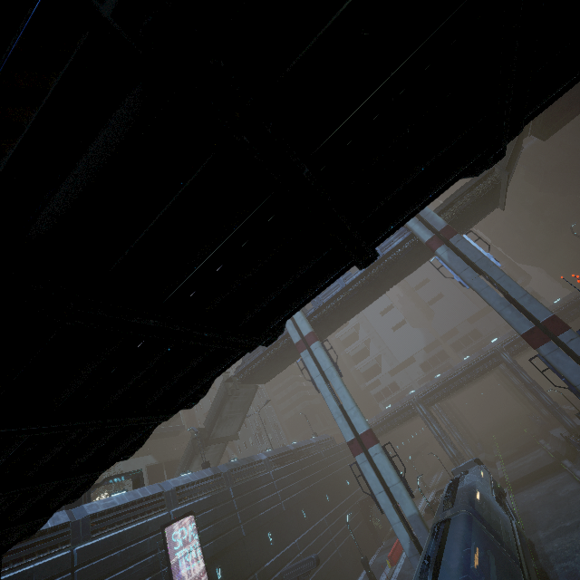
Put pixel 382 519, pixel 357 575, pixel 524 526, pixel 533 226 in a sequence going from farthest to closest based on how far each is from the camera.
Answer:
pixel 533 226
pixel 382 519
pixel 357 575
pixel 524 526

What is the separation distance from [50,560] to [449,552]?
764 inches

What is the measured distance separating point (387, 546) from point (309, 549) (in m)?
13.2

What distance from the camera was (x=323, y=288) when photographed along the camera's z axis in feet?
10.3

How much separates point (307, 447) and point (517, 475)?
2634 centimetres

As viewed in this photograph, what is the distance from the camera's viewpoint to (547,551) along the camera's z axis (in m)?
19.5

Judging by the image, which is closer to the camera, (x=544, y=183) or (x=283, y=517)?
(x=283, y=517)

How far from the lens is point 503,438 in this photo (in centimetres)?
6259

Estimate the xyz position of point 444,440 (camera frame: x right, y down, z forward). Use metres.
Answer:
(21.61, 21.11, 40.56)

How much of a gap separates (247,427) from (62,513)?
3896 cm

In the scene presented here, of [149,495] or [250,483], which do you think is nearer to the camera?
[149,495]

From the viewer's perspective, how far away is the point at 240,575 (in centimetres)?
2125

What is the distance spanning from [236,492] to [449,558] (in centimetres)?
1796

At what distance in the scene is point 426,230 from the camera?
23.2 meters

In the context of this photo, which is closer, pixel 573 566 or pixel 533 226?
pixel 573 566

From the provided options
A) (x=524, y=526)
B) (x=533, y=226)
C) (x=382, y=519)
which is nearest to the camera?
(x=524, y=526)

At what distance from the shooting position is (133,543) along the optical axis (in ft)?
58.2

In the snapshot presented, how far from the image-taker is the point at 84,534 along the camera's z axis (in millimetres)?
16484

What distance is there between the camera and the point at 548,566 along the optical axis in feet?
59.2

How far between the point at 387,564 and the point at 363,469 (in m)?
17.3

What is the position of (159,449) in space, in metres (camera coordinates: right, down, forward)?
(-19.53, 23.86, 43.25)

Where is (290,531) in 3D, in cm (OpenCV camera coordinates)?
(4, 2272, 2728)

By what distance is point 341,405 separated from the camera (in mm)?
22922
